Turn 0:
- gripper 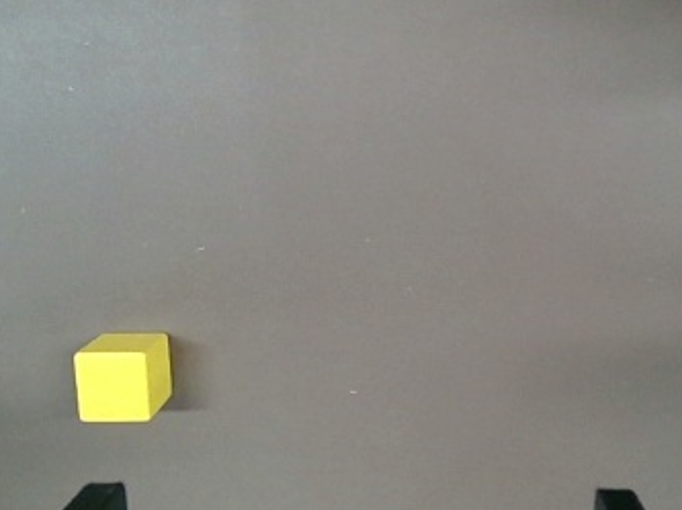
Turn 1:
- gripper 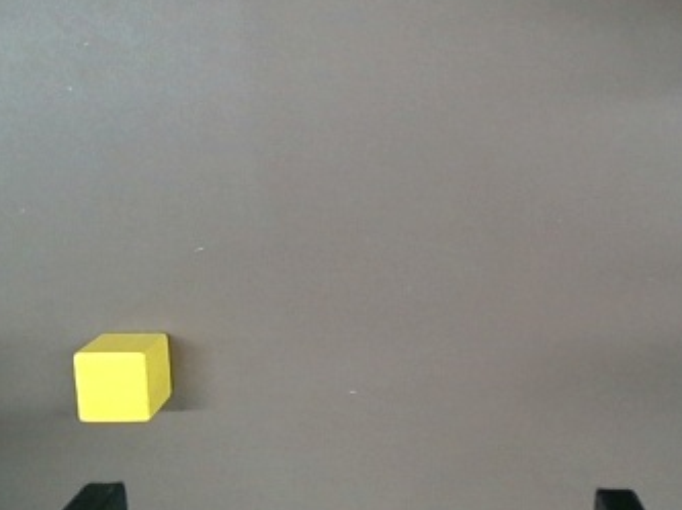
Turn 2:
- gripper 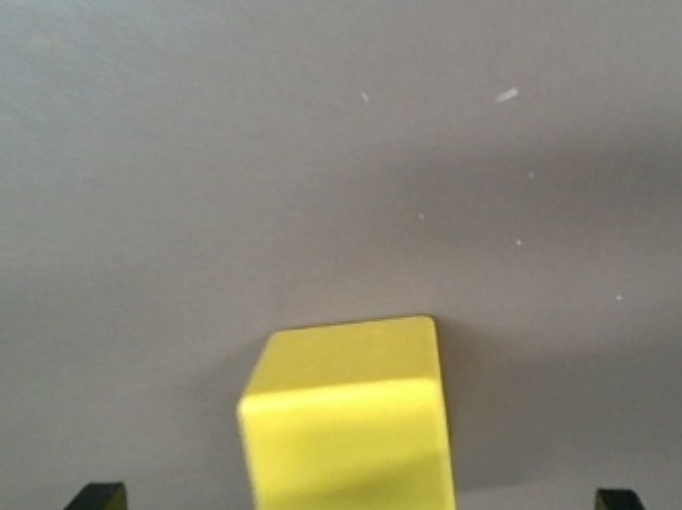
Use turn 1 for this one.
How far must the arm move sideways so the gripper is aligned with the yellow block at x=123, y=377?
Left: 18.5 centimetres.

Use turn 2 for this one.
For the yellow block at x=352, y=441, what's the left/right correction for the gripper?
Left: 0.5 centimetres.

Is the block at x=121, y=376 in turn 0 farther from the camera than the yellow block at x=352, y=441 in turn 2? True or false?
True.

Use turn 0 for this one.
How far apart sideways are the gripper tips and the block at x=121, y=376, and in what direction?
Left: 18.6 centimetres.

